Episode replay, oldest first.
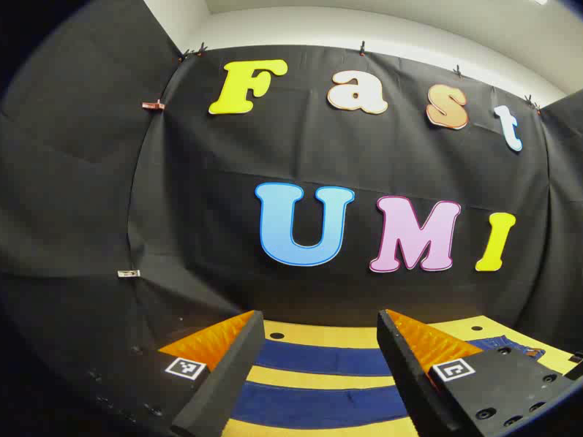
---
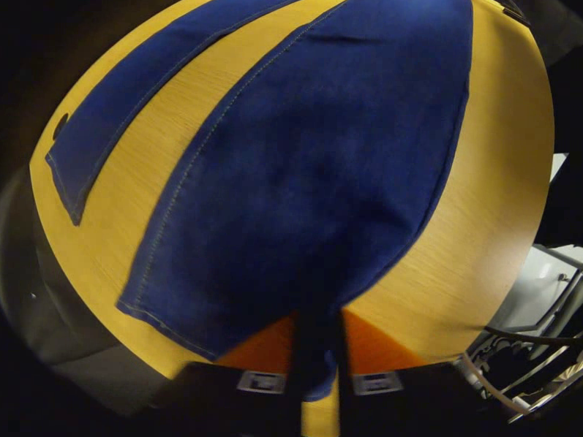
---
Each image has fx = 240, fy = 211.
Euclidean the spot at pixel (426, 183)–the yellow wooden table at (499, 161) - 0.084 m
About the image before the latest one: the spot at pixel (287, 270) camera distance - 0.937 m
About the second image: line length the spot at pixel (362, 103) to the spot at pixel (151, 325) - 0.258 m
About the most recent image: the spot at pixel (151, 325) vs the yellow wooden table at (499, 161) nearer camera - The yellow wooden table at (499, 161)
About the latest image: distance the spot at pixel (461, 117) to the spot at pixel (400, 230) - 0.118 m
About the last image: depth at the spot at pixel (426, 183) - 0.136 m
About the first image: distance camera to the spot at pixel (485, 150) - 0.810 m
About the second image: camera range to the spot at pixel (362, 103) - 0.137 m
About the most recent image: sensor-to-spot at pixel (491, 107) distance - 0.128 m
